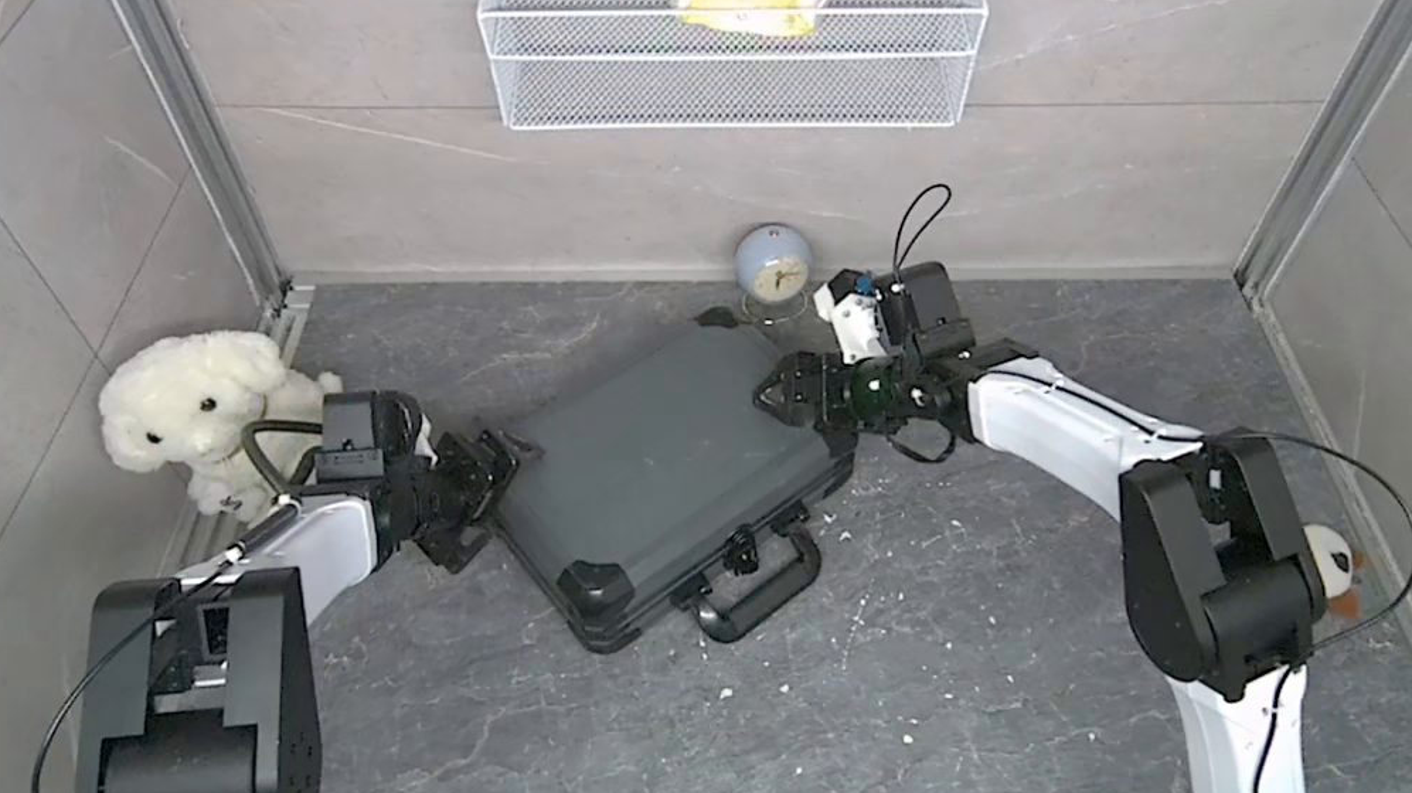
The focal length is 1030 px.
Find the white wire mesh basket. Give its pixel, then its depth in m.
(562, 41), 0.906 m
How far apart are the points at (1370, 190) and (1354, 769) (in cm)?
58.4
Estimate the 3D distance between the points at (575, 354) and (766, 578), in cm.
35.3
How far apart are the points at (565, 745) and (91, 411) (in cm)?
50.2
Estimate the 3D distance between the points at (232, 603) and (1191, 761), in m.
0.577
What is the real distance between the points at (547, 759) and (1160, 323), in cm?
82.9
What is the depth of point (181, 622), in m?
0.521
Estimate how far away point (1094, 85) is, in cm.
107.0
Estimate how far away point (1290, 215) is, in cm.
118.1
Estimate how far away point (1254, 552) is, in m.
0.600
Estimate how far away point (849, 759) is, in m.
0.877
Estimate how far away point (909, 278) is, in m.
0.827
